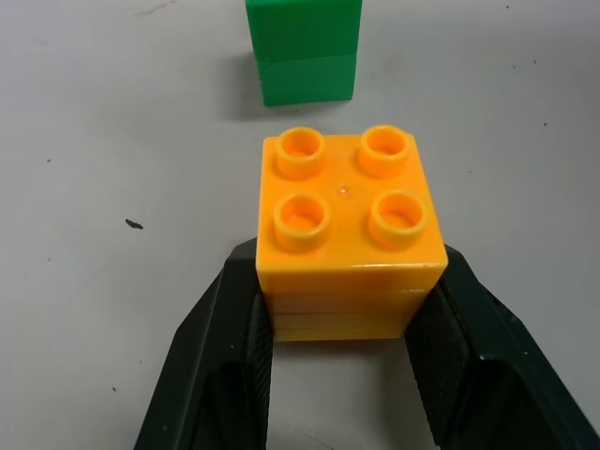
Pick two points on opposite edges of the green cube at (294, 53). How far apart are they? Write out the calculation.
Physical size ≈ 3.1 cm
Edges: (254, 53), (356, 53)
Size in the image = 356 - 254 = 102 px
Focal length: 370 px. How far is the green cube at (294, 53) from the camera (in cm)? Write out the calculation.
Distance = focal length × physical size / size in the image = 370 × 3.1 / 102 = 11.2 cm
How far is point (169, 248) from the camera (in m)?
0.107
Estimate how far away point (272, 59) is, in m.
0.112
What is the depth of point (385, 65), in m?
0.140
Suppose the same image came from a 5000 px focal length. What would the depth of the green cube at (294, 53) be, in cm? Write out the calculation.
Distance = focal length × physical size / size in the image = 5000 × 3.1 / 102 = 152.0 cm
